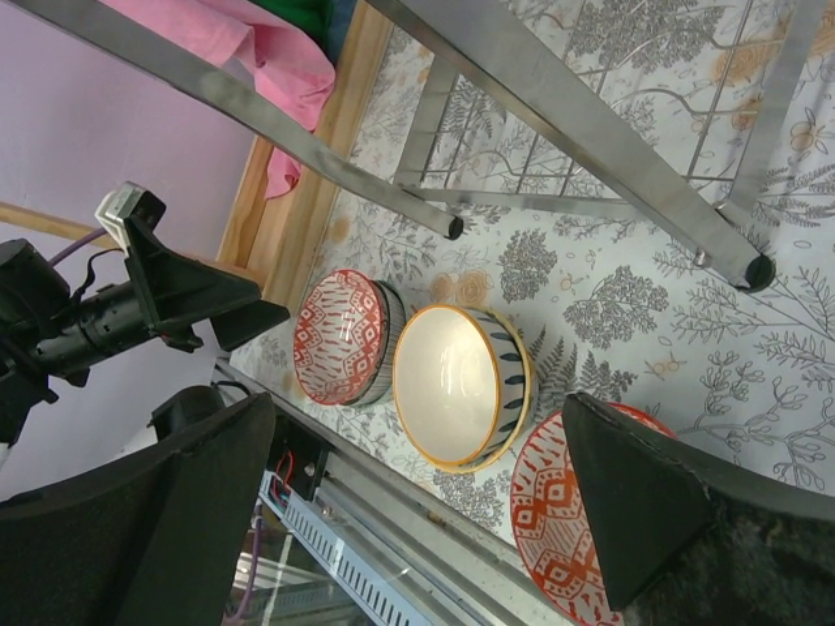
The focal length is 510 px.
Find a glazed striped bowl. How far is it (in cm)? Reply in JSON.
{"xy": [462, 385], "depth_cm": 39.3}
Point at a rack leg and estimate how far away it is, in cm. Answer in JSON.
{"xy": [474, 33], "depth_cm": 13.6}
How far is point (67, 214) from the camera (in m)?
0.710
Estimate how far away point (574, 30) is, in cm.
43.0
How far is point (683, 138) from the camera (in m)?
0.340
